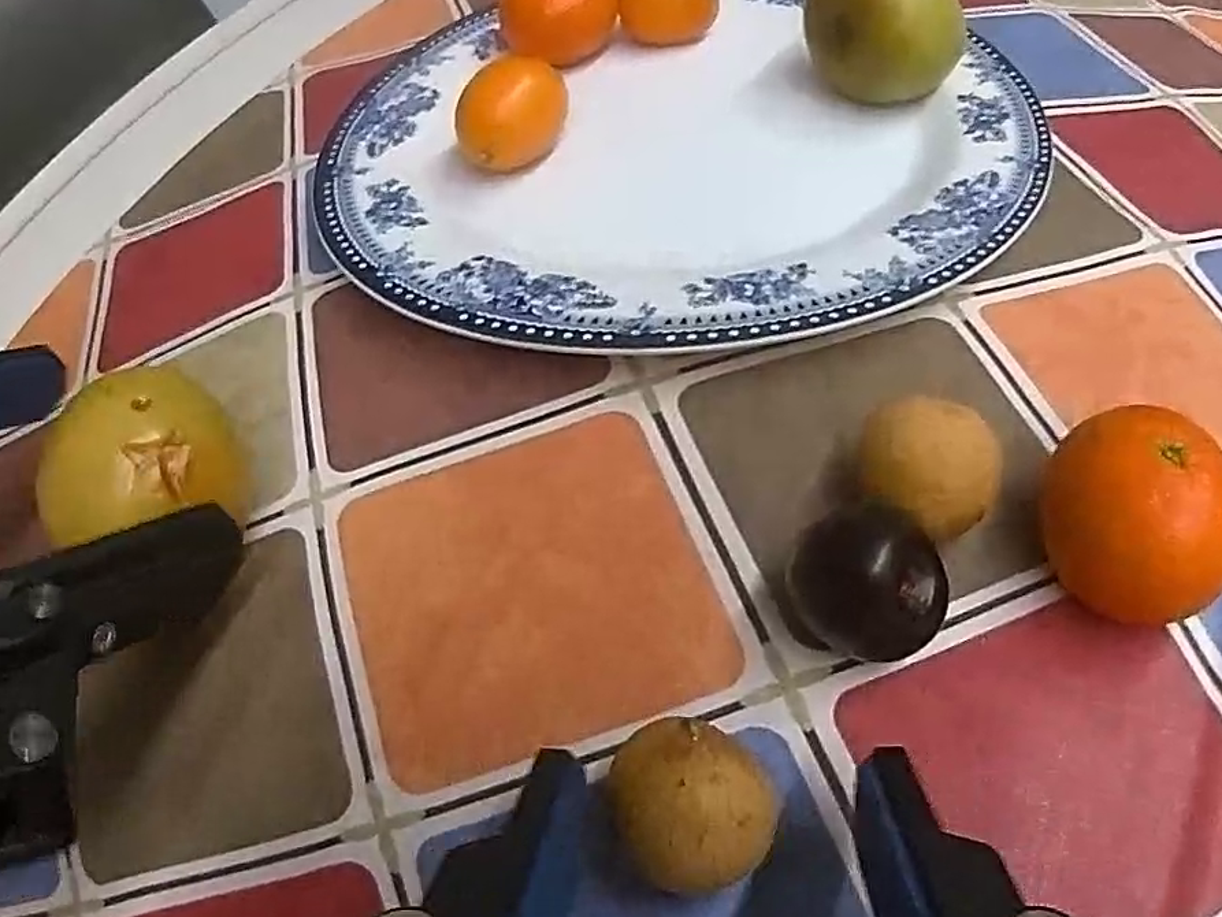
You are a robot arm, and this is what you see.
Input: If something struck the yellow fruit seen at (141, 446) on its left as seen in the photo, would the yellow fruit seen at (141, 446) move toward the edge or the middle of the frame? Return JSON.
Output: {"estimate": "the middle"}
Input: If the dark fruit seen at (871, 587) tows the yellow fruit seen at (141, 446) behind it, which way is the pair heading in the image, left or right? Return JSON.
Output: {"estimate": "right"}
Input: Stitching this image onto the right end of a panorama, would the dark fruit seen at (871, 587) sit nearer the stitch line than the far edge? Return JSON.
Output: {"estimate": "no"}
